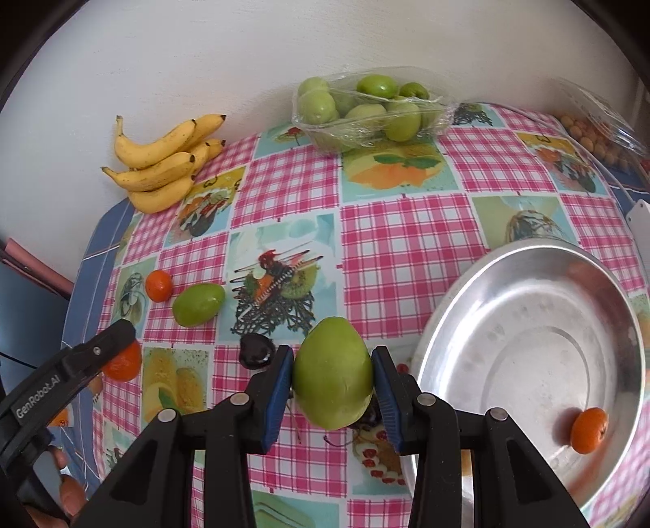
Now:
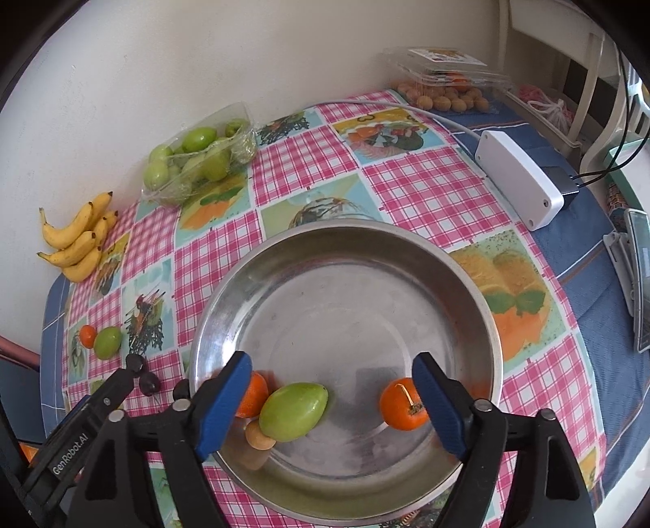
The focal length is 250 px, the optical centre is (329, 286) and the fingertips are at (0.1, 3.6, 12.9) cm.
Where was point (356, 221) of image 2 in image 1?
[582, 252]
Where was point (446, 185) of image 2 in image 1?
[614, 237]
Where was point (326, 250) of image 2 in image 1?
[552, 272]
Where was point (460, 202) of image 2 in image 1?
[621, 257]
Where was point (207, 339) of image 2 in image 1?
[436, 345]
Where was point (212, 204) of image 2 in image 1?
[399, 166]
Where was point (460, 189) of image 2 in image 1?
[621, 245]
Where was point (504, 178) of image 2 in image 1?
[645, 246]
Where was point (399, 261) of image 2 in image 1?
[599, 302]
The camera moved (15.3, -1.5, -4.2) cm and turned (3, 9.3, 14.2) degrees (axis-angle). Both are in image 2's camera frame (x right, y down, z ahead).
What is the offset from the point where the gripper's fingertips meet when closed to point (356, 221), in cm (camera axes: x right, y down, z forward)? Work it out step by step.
In image 1: (582, 252)
Lens distortion: too large to triangulate
Depth ≈ 19.5 cm
Right of the camera = (x − centre x) × depth / focal length = (356 − 329) × 19.5 / 250 = 2.1 cm
Down from the camera = (y − centre y) × depth / focal length = (221 − 286) × 19.5 / 250 = -5.1 cm
Offset = (right, down, depth) − fingertips = (2.1, -5.1, 19.5) − (0.1, 3.6, 12.9) = (2.0, -8.7, 6.6) cm
Between the fingers? no
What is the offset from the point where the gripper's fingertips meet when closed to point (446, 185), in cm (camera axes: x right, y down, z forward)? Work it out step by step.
In image 1: (614, 237)
Lens distortion: too large to triangulate
Depth ≈ 23.0 cm
Right of the camera ≈ 12.4 cm
Down from the camera ≈ -10.8 cm
Offset = (right, down, depth) − fingertips = (12.4, -10.8, 23.0) − (0.1, 3.6, 12.9) = (12.3, -14.4, 10.1) cm
Between the fingers? no
